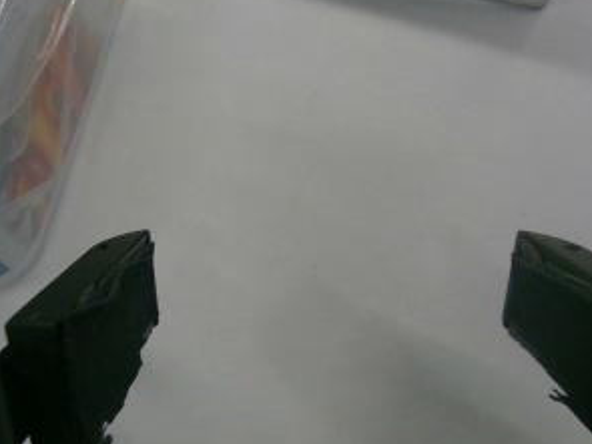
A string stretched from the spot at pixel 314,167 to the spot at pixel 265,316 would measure 61 mm.
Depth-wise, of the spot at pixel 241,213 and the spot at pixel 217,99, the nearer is the spot at pixel 241,213.
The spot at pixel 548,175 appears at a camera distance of 161 mm.
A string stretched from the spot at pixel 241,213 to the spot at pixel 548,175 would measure 114 mm.
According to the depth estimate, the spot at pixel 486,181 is 161 mm from the camera.
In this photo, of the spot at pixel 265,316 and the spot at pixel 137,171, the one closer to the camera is the spot at pixel 265,316.
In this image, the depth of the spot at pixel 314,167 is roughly 169 mm.
